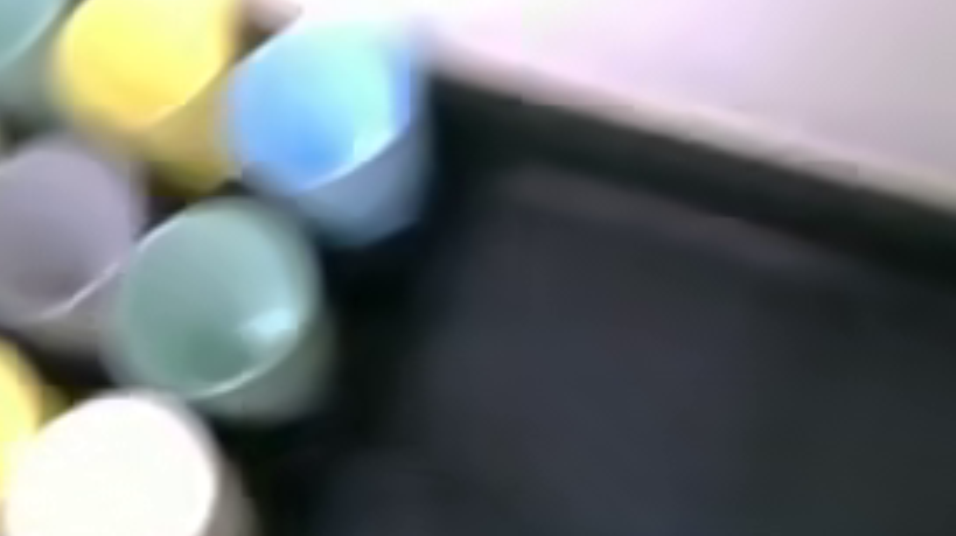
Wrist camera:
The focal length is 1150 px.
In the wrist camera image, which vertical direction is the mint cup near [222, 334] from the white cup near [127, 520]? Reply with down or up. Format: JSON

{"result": "up"}

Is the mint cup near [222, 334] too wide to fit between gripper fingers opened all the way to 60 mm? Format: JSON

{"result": true}

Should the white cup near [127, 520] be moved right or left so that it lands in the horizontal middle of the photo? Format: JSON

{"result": "right"}

